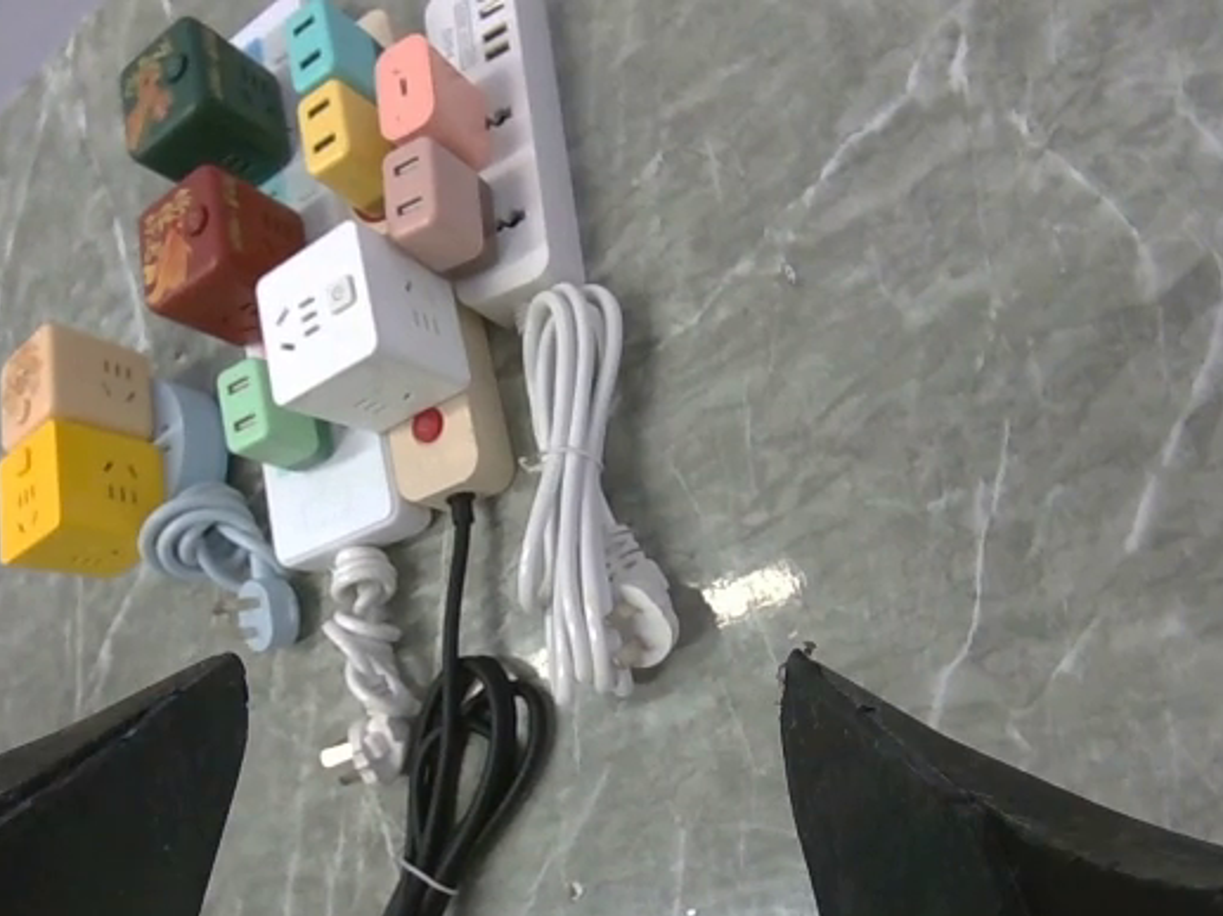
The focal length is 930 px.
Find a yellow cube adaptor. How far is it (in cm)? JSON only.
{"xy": [79, 486], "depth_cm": 45.0}
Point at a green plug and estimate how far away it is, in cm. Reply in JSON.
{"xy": [263, 431], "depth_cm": 39.9}
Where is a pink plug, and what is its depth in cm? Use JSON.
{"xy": [424, 100], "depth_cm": 37.1}
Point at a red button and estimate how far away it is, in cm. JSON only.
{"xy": [424, 424], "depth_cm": 41.0}
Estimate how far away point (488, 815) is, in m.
0.394
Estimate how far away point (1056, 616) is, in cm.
30.4
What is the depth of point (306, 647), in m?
0.479
